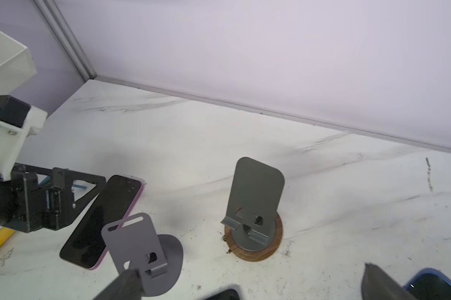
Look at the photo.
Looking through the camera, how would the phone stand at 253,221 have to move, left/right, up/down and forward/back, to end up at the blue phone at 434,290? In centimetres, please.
14cm right; 1cm down; 14cm back.
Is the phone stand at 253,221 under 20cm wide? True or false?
True.
